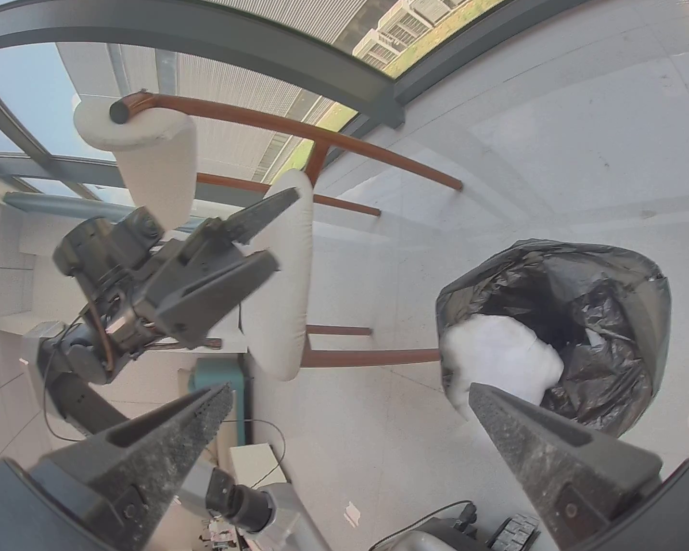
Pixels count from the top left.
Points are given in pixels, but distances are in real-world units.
dist the spot at pixel (184, 199) to the spot at pixel (147, 185) - 10.8 centimeters
dist the spot at pixel (258, 145) to the spot at pixel (291, 90) - 44.3 centimeters
dist the spot at pixel (546, 196) to the spot at pixel (472, 211) - 18.0 centimeters
extra camera distance the spot at pixel (324, 278) compared to the spot at pixel (472, 211) - 66.3 centimeters
camera range to the spot at pixel (147, 185) - 42.4 centimeters
farther item, the spot at pixel (546, 196) vs the spot at pixel (258, 145) - the spot at pixel (258, 145)
the spot at pixel (291, 90) distance to camera - 85.8 centimeters
the spot at pixel (184, 199) range from camera - 52.8 centimeters
